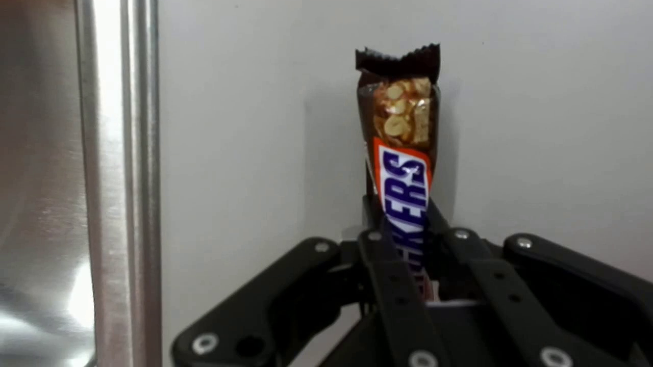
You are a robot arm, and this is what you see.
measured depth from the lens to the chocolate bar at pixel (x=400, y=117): 6 in
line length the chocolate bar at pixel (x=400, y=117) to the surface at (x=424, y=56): 1 in
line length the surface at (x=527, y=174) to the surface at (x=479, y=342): 5 in
